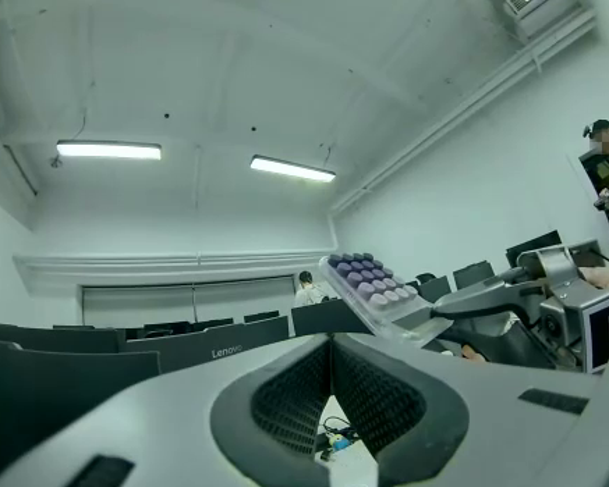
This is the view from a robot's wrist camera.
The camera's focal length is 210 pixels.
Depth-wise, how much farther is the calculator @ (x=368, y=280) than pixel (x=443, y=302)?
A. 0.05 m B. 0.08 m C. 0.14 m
A
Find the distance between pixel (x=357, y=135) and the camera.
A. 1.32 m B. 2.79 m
B
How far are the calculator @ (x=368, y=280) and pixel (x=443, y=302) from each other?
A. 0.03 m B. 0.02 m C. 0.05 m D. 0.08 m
D
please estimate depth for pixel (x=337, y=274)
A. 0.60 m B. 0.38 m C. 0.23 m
C
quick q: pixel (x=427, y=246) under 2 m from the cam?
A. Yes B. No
B
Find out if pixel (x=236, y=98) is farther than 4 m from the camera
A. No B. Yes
A
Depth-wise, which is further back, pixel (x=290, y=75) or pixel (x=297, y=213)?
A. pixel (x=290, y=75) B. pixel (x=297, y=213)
B
